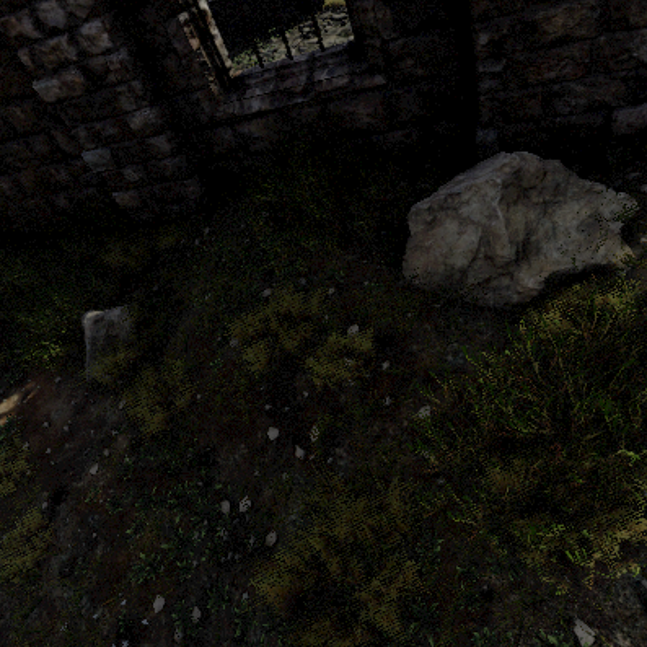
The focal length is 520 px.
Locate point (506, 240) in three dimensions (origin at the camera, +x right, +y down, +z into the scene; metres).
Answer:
(1.43, -0.68, 4.37)

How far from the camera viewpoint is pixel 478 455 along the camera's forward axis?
381cm

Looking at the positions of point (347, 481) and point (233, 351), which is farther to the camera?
point (233, 351)

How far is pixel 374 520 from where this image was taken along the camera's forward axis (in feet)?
11.7

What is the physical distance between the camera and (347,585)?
144 inches

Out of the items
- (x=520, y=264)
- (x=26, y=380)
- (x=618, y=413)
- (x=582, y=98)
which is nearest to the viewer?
(x=618, y=413)

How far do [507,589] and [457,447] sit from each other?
0.83m

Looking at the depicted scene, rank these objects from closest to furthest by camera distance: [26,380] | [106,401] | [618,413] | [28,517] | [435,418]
[618,413] < [435,418] < [28,517] < [106,401] < [26,380]

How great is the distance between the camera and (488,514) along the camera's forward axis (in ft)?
11.3

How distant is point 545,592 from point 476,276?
232cm

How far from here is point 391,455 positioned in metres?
4.04

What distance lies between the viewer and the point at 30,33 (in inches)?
199

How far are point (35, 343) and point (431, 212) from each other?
5.24 metres

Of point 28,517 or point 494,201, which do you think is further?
point 28,517

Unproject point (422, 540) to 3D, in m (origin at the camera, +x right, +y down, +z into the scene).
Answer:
(0.63, 1.43, 3.63)

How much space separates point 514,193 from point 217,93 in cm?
342

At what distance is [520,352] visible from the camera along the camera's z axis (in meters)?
4.15

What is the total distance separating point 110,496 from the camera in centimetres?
505

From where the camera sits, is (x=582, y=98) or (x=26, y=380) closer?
(x=582, y=98)

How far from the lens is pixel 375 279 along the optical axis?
505 cm

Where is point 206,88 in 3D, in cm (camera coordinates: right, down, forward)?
(-134, -267, 568)

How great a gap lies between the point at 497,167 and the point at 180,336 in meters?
3.56

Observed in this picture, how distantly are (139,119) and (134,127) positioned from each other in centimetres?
15
